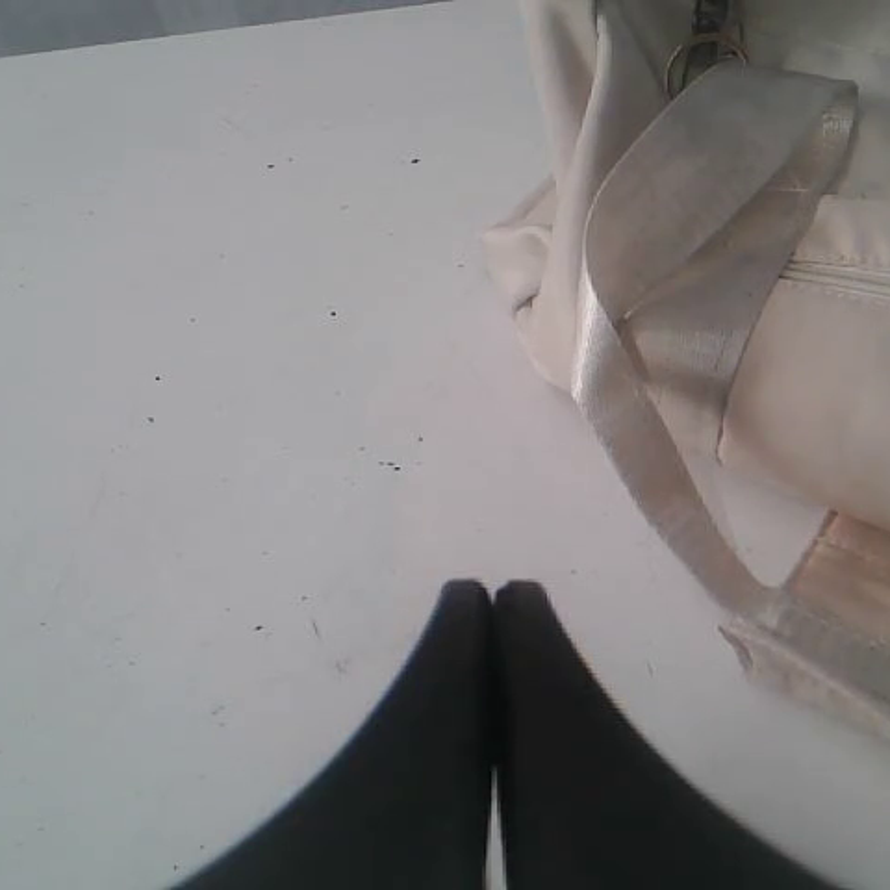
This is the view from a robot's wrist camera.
If a marble started at the bag at [859, 343] and rolled straight toward the left edge of the photo, would it cross the photo's centre line?
yes
I want to add a text label beside the cream webbing strap at [701, 212] on its side away from the gripper. Should it go to the right or left of the cream webbing strap at [701, 212]?
right
In standard image coordinates, is the x value of the cream webbing strap at [701, 212] greater than half the image width?
yes
